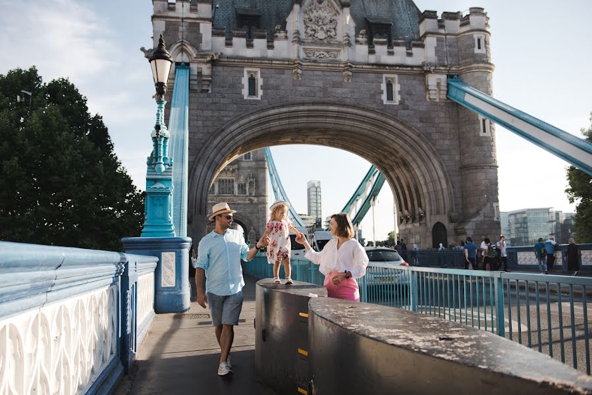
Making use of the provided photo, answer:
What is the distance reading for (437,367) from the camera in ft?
4.61

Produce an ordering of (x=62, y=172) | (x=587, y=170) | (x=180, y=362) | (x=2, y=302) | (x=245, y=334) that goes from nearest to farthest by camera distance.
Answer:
(x=2, y=302) < (x=180, y=362) < (x=245, y=334) < (x=587, y=170) < (x=62, y=172)

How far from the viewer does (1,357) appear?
154 cm

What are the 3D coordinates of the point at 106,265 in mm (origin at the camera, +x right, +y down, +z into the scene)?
(-1160, 417, 3094)

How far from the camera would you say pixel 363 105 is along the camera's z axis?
19.2 m

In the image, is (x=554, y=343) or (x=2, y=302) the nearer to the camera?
(x=2, y=302)

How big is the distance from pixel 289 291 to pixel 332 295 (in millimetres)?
365

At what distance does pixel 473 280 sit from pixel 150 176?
5763 millimetres

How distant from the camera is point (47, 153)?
692 inches

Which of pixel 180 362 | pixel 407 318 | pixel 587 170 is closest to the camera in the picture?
pixel 407 318

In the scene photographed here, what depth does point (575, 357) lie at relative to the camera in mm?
2926

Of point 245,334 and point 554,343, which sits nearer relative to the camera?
point 554,343

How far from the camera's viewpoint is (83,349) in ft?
8.80

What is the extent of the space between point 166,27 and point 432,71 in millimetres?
10088

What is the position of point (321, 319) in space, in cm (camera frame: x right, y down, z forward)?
(11, 53, 221)

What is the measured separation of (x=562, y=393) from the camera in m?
1.13

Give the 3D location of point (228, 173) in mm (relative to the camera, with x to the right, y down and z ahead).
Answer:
(-6799, -2433, 51188)

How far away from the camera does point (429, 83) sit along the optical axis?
19.5 m

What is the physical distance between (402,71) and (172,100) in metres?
8.76

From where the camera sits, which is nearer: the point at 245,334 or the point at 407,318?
the point at 407,318

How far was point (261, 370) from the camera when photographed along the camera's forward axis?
159 inches

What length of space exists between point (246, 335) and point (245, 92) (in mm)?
13867

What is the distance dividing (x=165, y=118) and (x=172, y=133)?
2.33 m
